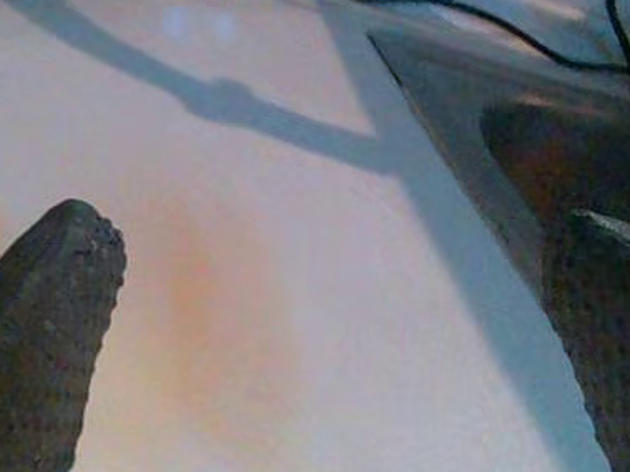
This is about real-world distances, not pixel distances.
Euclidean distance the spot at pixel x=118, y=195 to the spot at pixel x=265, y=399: 3.2 inches
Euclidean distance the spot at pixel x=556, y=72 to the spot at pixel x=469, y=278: 11.9 inches
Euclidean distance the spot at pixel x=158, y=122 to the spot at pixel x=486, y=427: 6.0 inches
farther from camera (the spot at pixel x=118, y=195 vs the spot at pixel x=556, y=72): the spot at pixel x=556, y=72
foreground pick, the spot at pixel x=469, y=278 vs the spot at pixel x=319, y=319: the spot at pixel x=319, y=319
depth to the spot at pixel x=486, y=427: 7.3 inches
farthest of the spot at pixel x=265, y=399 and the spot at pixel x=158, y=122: the spot at pixel x=158, y=122
